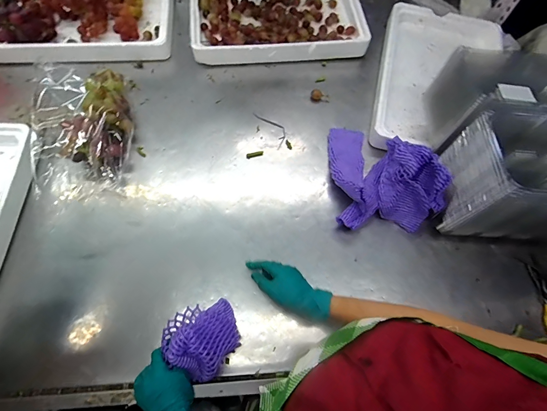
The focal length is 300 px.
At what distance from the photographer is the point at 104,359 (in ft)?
1.764

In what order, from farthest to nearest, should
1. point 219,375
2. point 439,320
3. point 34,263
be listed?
point 34,263
point 219,375
point 439,320

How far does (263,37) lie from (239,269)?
24.83 inches

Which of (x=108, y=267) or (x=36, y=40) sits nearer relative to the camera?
(x=108, y=267)

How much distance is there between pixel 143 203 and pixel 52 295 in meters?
0.237

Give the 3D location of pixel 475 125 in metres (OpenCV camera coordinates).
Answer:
(0.333, -0.131, 0.503)

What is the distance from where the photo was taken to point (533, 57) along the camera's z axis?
1.986 ft

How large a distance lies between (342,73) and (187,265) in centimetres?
67.0

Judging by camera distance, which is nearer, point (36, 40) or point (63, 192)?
point (63, 192)

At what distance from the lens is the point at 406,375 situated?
0.238 m

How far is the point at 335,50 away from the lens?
854 millimetres

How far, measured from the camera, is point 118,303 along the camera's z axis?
57.7cm

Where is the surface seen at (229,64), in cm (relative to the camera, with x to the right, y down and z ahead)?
(-12.1, -38.9, 84.1)

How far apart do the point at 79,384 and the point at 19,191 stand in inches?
15.20

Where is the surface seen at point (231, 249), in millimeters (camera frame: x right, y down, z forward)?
(-85, 90, 621)

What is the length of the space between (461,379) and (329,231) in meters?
0.440

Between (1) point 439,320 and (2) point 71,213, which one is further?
(2) point 71,213

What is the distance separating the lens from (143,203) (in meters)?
0.655

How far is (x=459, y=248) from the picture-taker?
0.652 meters

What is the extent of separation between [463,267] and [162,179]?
67.6 cm

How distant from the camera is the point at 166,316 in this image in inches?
22.37

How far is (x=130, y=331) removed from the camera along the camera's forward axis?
0.561 metres

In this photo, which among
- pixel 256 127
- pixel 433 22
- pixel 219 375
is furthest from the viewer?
pixel 433 22
